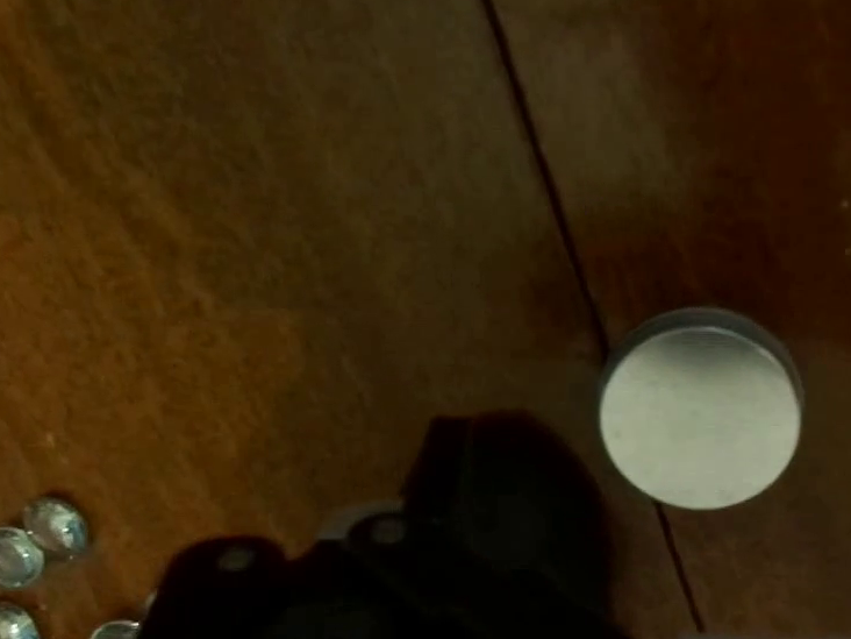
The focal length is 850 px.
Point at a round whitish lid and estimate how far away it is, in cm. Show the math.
Pixel: (701, 391)
Edge pixels: (600, 409), (801, 409)
Apparent size = 801 - 600 = 201 px
True size ≈ 4.1 cm
Distance = focal length × true size / apparent size = 850 × 4.1 / 201 = 17.3 cm
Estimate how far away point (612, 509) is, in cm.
20.4
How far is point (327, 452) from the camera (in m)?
0.214
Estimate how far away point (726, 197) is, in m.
0.173
